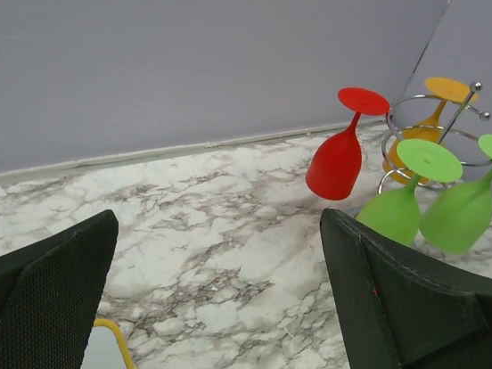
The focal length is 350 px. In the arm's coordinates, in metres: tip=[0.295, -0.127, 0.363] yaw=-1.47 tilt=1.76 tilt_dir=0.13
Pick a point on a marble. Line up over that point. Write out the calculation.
Marble: at (217, 291)
Where the gripper would land: below the picture
Gap right in the picture ≈ 0.030 m
Gap up in the picture ≈ 0.180 m
Picture right, in the arm's axes = (cos(yaw), sin(yaw)) = (cos(-1.47), sin(-1.47)) = (0.101, -0.995)
Picture up, in the arm's axes = (-sin(yaw), cos(yaw)) = (0.995, 0.101)
Move = gap right × picture right + gap up × picture up = 0.030 × (0.101, -0.995) + 0.180 × (0.995, 0.101) = (0.182, -0.012) m
Target = tip + move = (0.295, -0.127) + (0.182, -0.012) = (0.477, -0.139) m
Distance to move = √(0.182² + (-0.012)²) = 0.182 m
Lined up already (within 0.02 m)? 0.182 ≥ 0.02, so no
